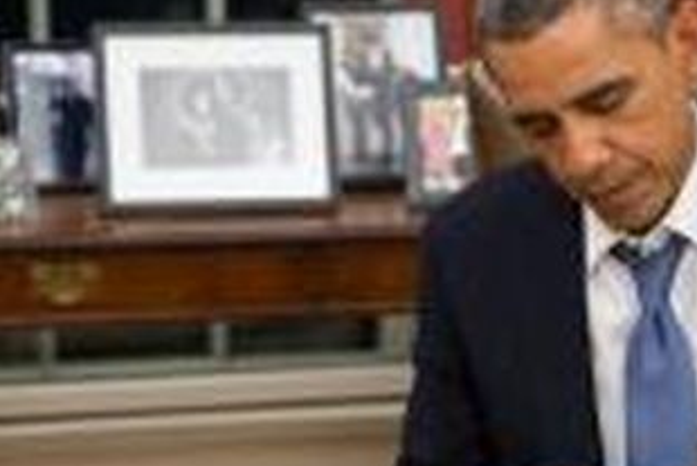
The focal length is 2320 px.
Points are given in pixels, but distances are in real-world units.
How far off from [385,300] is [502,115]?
90 cm

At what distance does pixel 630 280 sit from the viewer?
2.19 meters

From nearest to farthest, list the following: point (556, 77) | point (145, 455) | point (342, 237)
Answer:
point (556, 77) → point (342, 237) → point (145, 455)

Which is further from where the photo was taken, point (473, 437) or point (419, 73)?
point (419, 73)

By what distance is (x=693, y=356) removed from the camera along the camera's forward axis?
2.19 m

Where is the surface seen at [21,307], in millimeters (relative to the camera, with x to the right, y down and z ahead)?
(-462, 105, 3299)

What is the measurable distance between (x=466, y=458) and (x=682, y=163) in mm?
359

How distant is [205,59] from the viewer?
11.7ft

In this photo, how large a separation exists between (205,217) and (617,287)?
1.34m

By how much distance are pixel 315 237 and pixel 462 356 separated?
1126 mm

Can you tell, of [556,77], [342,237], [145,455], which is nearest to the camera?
[556,77]

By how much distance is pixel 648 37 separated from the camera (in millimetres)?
2009

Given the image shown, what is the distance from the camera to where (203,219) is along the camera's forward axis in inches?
135

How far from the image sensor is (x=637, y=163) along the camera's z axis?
206cm

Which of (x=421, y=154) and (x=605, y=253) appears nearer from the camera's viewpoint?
(x=605, y=253)

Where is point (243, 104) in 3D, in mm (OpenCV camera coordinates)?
(-158, -193, 3533)

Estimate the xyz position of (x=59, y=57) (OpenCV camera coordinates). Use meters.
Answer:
(-0.45, -0.27, 3.62)

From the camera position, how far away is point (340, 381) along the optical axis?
4168mm

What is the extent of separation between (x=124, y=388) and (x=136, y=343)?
0.54ft

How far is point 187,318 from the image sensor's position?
3.37 meters

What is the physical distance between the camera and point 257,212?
3474 millimetres

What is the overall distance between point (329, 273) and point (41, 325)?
427mm

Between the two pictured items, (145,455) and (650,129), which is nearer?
(650,129)
